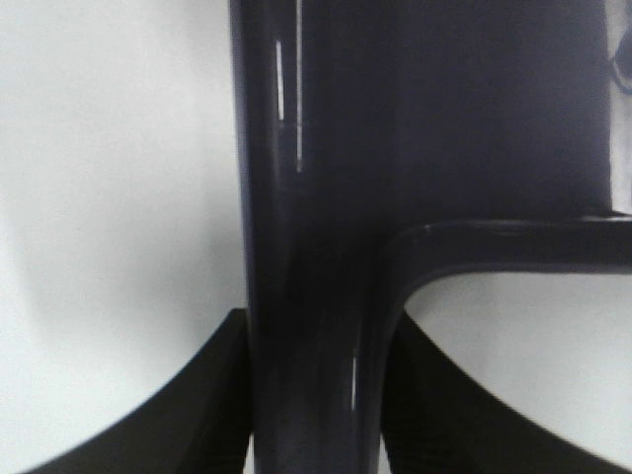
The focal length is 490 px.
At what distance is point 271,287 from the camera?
5.09 inches

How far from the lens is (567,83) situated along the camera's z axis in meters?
0.12

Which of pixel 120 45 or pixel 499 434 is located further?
pixel 120 45

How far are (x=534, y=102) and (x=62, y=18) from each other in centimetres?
11.2

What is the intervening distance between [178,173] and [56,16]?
0.04 metres

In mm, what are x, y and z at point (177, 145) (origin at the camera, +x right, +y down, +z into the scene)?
(-35, -18, 124)

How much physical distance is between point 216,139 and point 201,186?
0.01 meters

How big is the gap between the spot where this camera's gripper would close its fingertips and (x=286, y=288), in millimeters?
16

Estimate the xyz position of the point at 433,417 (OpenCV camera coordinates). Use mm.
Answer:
(18, 31, 75)

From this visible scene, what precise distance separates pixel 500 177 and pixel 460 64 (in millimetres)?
29

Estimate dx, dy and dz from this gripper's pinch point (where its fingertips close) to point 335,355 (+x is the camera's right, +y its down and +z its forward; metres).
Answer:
(0.006, 0.006, 0.012)

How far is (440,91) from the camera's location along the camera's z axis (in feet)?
0.38

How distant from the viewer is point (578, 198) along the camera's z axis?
124mm

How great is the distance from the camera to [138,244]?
0.13m

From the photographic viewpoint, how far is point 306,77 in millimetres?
116

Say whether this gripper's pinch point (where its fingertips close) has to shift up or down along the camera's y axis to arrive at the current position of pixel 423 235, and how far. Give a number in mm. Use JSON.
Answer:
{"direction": "up", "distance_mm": 27}

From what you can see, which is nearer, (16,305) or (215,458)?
(215,458)

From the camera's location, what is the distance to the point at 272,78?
0.381 feet

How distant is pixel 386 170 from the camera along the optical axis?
0.12 meters

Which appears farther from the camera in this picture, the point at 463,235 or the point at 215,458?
the point at 463,235

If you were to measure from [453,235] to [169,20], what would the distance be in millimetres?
86

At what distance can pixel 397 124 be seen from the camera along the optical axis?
11.8 cm

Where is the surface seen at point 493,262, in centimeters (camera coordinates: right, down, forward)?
(4.6, 1.2, 12.6)

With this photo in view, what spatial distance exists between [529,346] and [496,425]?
0.260 ft

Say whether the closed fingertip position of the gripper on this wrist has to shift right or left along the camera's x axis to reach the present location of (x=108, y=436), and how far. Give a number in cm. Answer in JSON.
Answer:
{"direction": "left", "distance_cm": 2.8}
